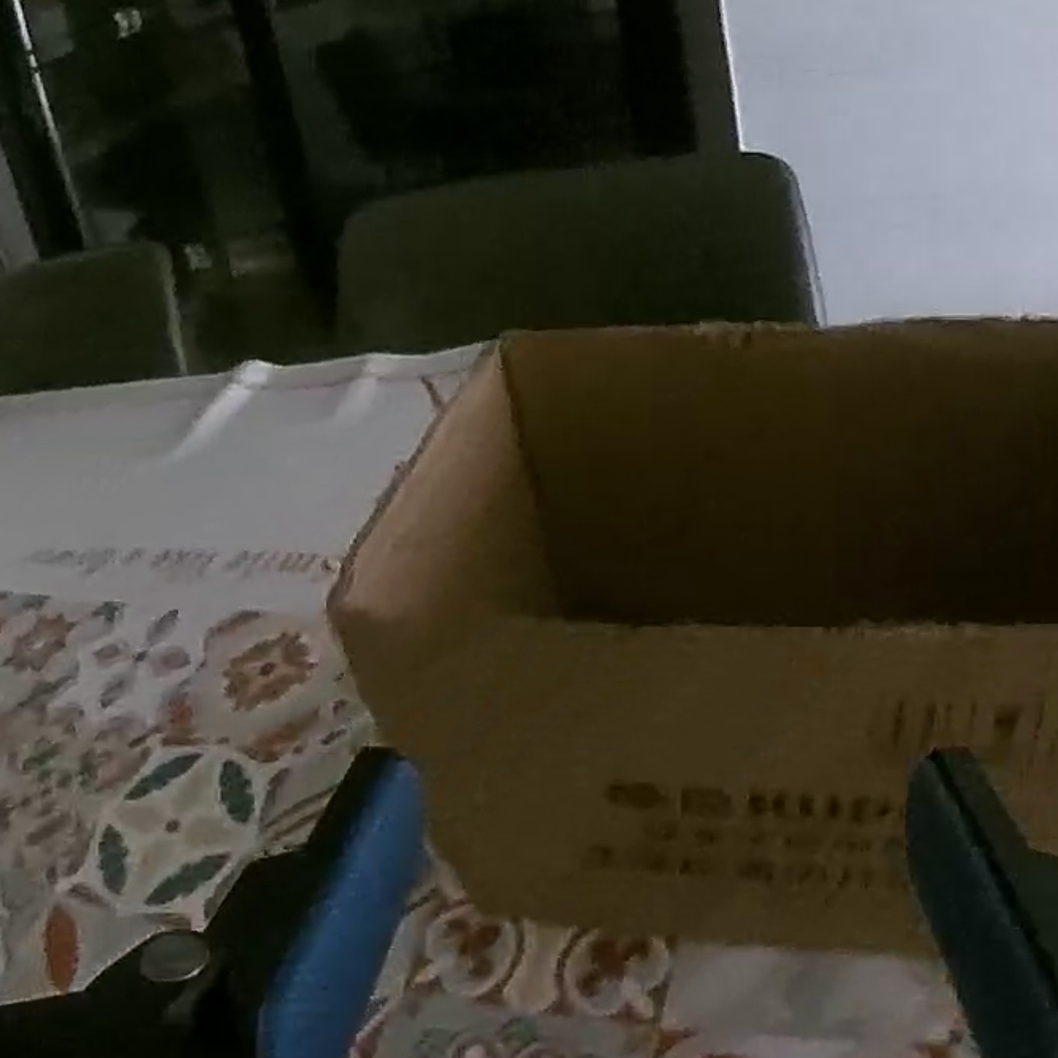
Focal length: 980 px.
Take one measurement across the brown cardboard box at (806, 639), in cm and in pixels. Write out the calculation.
Actual size ≈ 19.7 cm
Endpoints: (798, 330), (814, 946)
Size in the image = √((814 − 798)² + (946 − 330)²) = 616 px
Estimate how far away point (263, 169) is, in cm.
158.1
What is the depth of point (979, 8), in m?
1.144
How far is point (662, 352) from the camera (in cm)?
33.0
